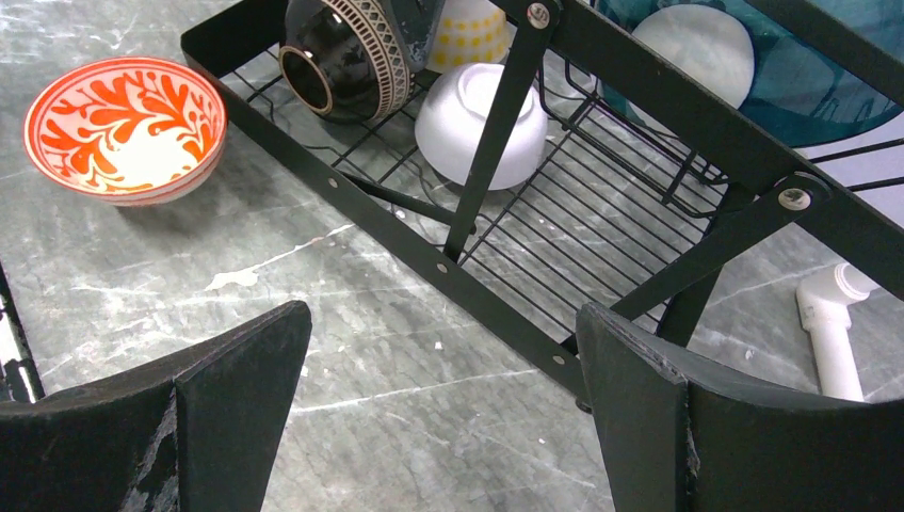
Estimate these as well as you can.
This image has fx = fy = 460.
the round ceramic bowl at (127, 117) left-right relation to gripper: left
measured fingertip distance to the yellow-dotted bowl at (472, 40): 33.1 centimetres
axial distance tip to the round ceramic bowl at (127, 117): 21.2 centimetres
